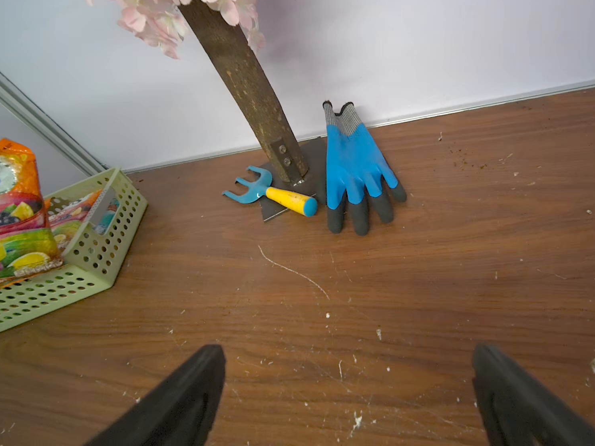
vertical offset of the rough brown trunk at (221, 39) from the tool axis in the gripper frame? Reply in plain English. 4 in up in the tool frame.
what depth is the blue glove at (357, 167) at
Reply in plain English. 16 in from the camera.
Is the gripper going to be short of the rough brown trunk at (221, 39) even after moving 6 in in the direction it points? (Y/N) Y
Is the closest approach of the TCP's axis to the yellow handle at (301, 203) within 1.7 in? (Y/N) N
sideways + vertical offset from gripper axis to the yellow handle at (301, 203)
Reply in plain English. Shift 2 in left and 3 in down.
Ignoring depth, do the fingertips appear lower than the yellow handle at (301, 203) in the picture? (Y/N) Y.
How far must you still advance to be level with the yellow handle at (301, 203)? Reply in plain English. The yellow handle at (301, 203): 11 in.
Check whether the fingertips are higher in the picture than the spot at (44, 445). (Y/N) Y.
